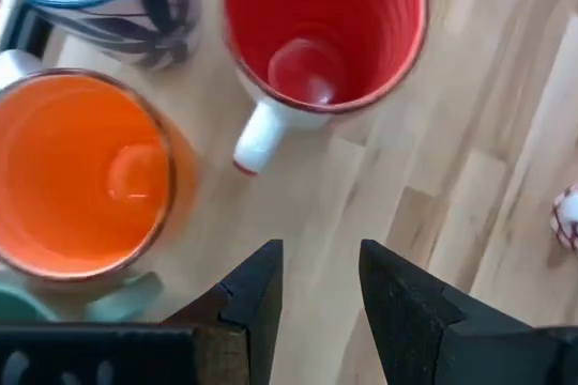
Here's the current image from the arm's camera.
<question>Next target the white handle seen at (267, 124): what gripper-frame move gets the fingertips there?
1) 22 millimeters left, 33 millimeters down, 53 millimeters forward
2) 22 millimeters left, 33 millimeters up, 53 millimeters forward
3) 22 millimeters right, 33 millimeters up, 53 millimeters forward
4) 22 millimeters right, 33 millimeters down, 53 millimeters forward</question>
<answer>2</answer>
<question>what's the forward distance to the blue-patterned white mug from the fingertips along the gripper's pointing direction
1) 25 millimeters
2) 37 millimeters
3) 81 millimeters
4) 55 millimeters</question>
<answer>3</answer>
<question>Per the end effector's camera, does it need to go up or down to point at the blue-patterned white mug?
1) up
2) down</question>
<answer>1</answer>
<question>State whether the blue-patterned white mug appears left or right of the gripper.
1) right
2) left</question>
<answer>2</answer>
